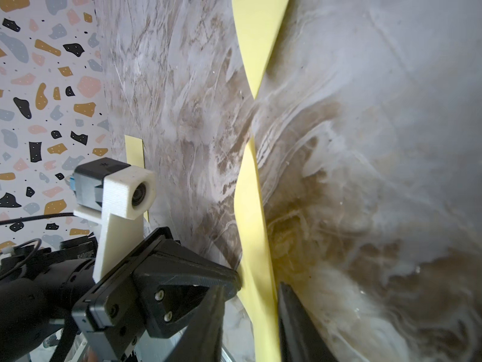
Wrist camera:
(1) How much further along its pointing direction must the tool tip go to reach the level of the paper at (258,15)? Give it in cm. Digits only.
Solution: 6.9
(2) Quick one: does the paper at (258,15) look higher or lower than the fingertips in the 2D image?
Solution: higher
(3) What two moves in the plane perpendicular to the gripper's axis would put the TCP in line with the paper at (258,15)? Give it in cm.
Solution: right by 0.3, up by 11.2
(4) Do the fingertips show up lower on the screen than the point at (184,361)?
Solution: no
